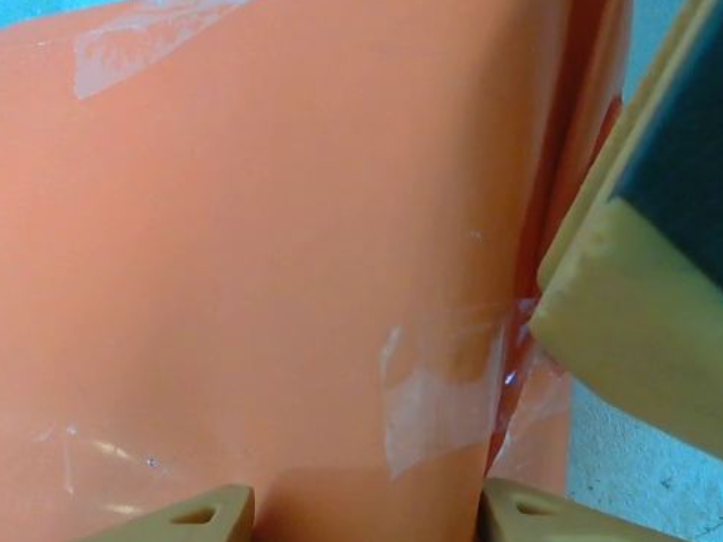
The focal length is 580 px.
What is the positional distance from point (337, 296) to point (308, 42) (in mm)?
47

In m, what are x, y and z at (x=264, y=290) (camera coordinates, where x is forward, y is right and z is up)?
(0.098, -0.016, -0.003)

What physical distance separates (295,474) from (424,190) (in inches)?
1.86

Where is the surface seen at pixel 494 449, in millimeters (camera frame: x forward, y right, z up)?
(83, 19, -26)

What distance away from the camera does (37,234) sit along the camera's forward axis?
13.3 cm

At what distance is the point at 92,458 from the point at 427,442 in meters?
0.071

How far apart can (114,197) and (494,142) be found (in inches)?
3.20

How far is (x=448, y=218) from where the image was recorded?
83mm

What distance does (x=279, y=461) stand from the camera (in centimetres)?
9.0

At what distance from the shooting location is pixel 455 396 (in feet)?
0.257

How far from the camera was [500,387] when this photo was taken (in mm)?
81

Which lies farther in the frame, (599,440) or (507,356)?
(599,440)

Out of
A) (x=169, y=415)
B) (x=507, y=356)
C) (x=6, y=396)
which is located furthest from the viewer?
(x=6, y=396)

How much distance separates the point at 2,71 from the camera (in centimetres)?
15.7

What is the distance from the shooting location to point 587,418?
0.449 feet

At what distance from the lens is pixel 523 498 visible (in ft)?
0.268

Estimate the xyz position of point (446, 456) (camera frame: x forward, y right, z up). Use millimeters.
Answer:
(77, 12, -25)

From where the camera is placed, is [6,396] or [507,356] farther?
[6,396]

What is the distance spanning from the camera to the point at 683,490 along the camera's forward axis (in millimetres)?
124

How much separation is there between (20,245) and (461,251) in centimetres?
10.9

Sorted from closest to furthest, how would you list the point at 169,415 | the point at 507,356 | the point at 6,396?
1. the point at 507,356
2. the point at 169,415
3. the point at 6,396

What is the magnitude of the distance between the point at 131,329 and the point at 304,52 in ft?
0.203

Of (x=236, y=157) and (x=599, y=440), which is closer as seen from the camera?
(x=236, y=157)
